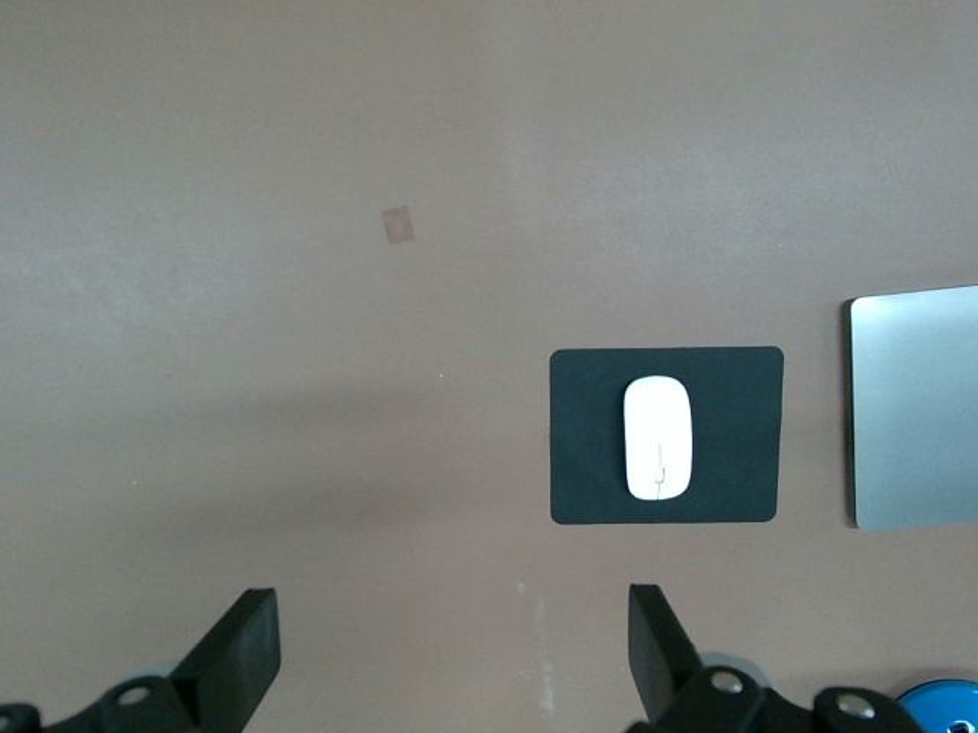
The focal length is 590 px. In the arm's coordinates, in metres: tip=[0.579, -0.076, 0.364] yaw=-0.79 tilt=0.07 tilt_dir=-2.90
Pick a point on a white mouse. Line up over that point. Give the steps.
White mouse: pixel (657, 400)
Going straight down, the gripper lands at: (497, 381)
Gap right in the picture ≈ 0.139 m
Gap up in the picture ≈ -0.017 m
Picture right, in the arm's axes = (cos(yaw), sin(yaw)) = (cos(-0.79), sin(-0.79)) = (0.704, -0.710)
Picture up, in the arm's axes = (-sin(yaw), cos(yaw)) = (0.710, 0.704)
Move = gap right × picture right + gap up × picture up = 0.139 × (0.704, -0.710) + (-0.017) × (0.710, 0.704) = (0.086, -0.111) m
Target = tip + move = (0.579, -0.076) + (0.086, -0.111) = (0.665, -0.187) m
Distance to move = √(0.086² + (-0.111)²) = 0.140 m
Already lined up (within 0.02 m)? 0.140 ≥ 0.02, so no
